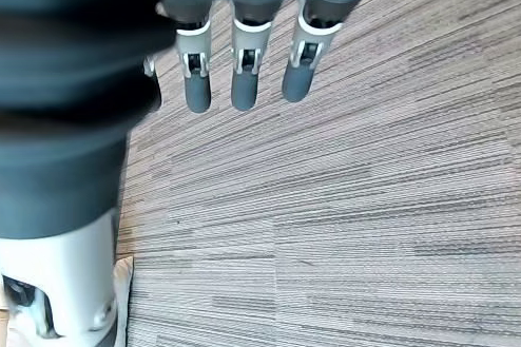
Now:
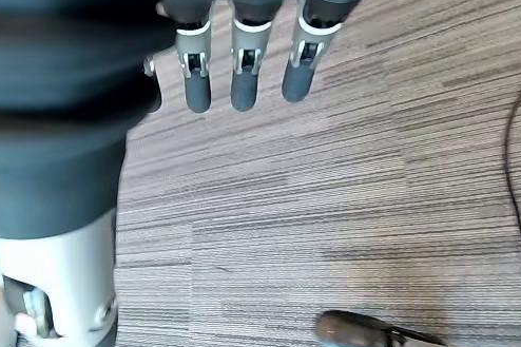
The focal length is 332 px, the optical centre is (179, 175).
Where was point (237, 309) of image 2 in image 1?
[323, 302]
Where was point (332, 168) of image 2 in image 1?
[423, 156]
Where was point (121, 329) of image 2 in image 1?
[213, 316]
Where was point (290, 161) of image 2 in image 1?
[374, 152]
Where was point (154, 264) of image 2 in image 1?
[239, 256]
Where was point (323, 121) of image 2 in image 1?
[411, 106]
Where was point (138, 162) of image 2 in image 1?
[218, 162]
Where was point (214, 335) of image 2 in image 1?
[301, 326]
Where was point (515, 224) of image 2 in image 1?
out of view
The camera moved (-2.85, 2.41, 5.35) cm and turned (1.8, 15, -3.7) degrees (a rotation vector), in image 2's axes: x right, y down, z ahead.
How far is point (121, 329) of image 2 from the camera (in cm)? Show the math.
Same point in image 1: (213, 316)
Lens distortion: small
Without the rotation = (213, 316) rotated by (-1.8, -15, 3.7) degrees = (116, 329)
Disparity in x = 116 - 121 = -5 px, too small to triangulate
Depth by eye ≈ 84.8 cm
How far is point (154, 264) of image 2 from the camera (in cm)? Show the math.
Same point in image 1: (239, 256)
Lens distortion: small
Without the rotation = (239, 256) rotated by (-1.8, -15, 3.7) degrees = (146, 267)
Disparity in x = 146 - 154 = -8 px, too small to triangulate
Depth by eye ≈ 85.0 cm
